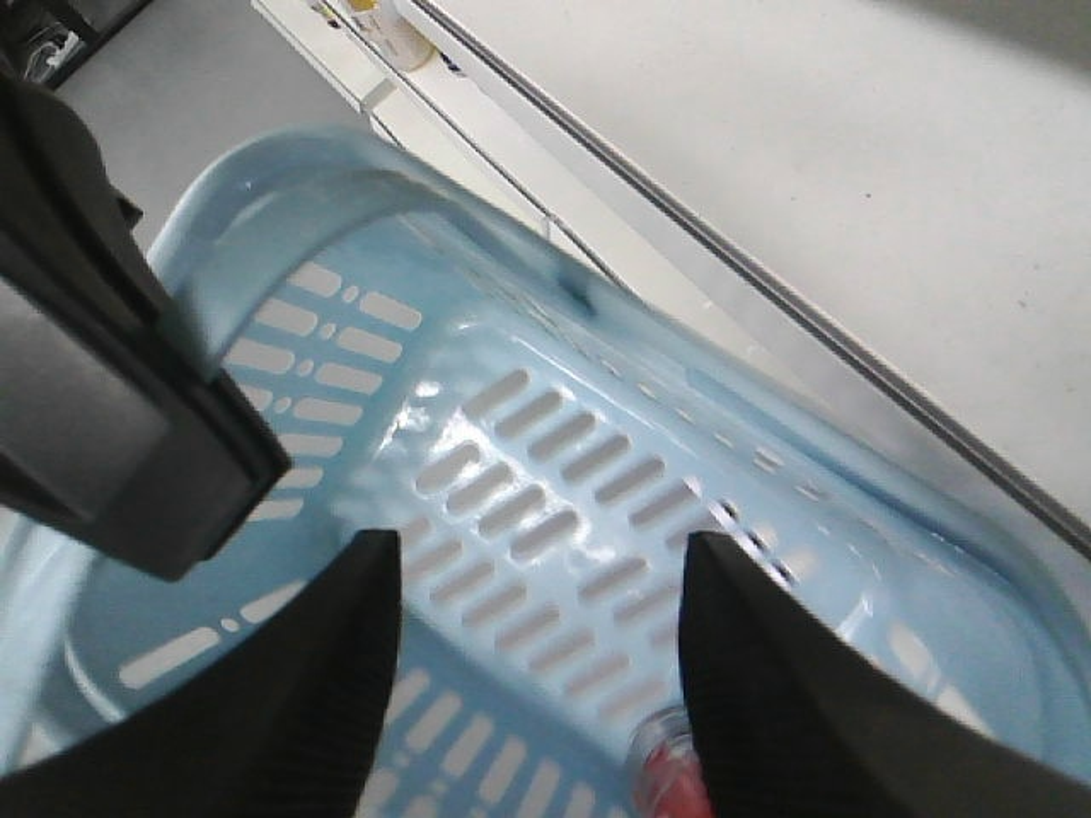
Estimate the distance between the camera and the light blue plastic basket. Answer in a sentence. I'd estimate 36.9 centimeters.
